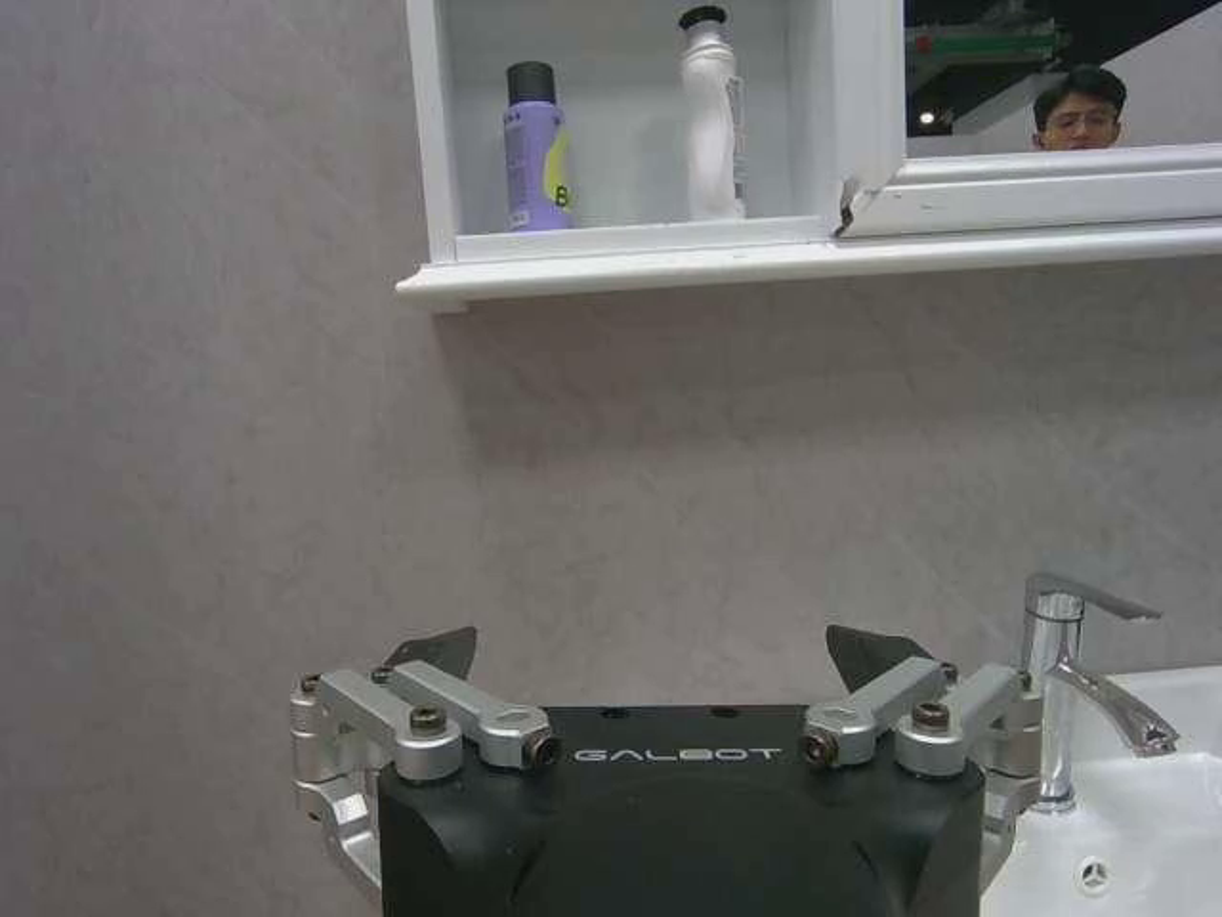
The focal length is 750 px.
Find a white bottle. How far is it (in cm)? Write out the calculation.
Pixel: (711, 65)
Edge pixels: (689, 114), (741, 111)
Span in pixels = sqrt((741 - 689)**2 + (114 - 111)**2) = 52 px
Real span ~ 3.5 cm
Depth = focal length * real span / span in pixels = 750 * 3.5 / 52 = 50.5 cm
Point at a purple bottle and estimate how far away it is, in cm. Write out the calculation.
Pixel: (537, 134)
Edge pixels: (532, 61), (542, 229)
Span in pixels = sqrt((542 - 532)**2 + (229 - 61)**2) = 168 px
Real span ~ 11.6 cm
Depth = focal length * real span / span in pixels = 750 * 11.6 / 168 = 51.8 cm
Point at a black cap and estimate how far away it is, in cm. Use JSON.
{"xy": [531, 81], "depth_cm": 51.4}
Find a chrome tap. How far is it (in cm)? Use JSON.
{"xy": [1058, 600], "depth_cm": 56.4}
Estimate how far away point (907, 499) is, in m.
0.640
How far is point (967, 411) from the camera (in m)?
0.633
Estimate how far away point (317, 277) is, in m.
0.584
